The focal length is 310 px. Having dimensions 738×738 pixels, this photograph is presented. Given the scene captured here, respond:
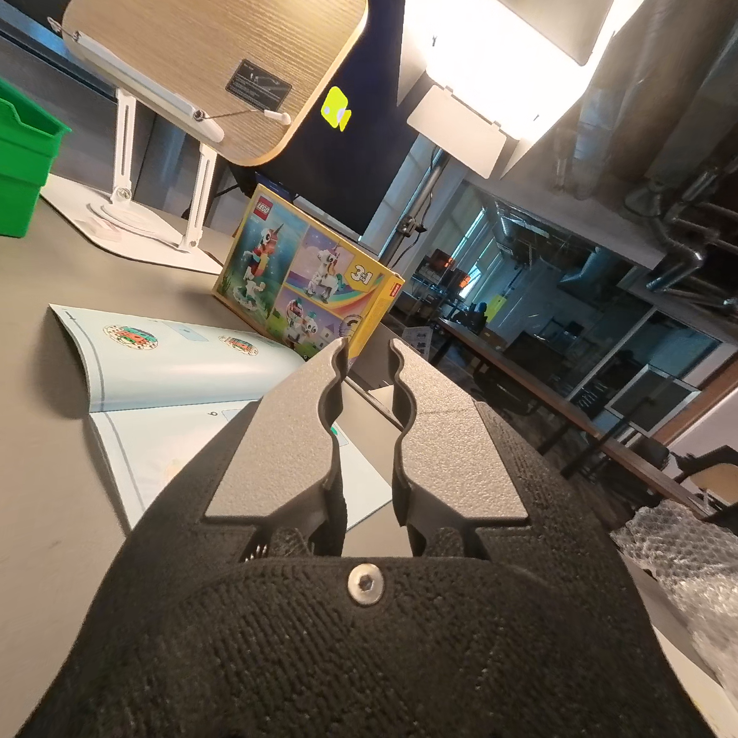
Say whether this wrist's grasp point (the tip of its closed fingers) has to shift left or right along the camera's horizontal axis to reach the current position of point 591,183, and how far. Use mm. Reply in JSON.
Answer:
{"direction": "right", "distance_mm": 2606}

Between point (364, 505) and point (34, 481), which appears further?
point (364, 505)

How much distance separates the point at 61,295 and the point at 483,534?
1.066 ft

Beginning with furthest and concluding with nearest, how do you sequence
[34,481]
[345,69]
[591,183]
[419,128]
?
[591,183], [345,69], [419,128], [34,481]

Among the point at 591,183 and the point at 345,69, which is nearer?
the point at 345,69

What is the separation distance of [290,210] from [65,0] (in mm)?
1156

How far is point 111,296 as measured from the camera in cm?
27.2

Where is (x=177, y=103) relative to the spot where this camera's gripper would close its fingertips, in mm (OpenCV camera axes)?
(-202, -267, 174)

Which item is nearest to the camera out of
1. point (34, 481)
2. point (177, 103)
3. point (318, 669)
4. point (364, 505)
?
point (318, 669)

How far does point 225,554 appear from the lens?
5.8 centimetres

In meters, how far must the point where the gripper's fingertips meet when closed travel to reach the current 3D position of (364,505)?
0.134

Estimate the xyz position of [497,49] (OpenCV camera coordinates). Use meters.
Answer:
(0.147, -0.365, 0.354)

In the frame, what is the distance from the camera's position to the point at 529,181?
172.05 inches

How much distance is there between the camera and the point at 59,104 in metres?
1.767

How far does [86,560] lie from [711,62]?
3.965 m

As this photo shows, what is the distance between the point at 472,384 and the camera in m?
3.921

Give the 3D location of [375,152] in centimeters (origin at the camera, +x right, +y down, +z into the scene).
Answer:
(3.8, -128.5, 183.6)

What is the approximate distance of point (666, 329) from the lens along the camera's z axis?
4858 millimetres

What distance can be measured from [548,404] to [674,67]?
9.225 feet

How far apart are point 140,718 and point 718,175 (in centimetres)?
445.4

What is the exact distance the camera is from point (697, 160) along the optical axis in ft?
8.450

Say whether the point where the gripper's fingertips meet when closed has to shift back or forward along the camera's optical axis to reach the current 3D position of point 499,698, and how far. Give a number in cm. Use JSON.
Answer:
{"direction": "back", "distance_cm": 11.4}

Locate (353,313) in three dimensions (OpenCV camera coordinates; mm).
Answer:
(-16, -57, 318)

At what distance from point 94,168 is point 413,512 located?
2960mm

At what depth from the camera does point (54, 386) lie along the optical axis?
6.81 inches

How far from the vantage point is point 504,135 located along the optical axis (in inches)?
21.42

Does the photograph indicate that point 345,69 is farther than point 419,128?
Yes
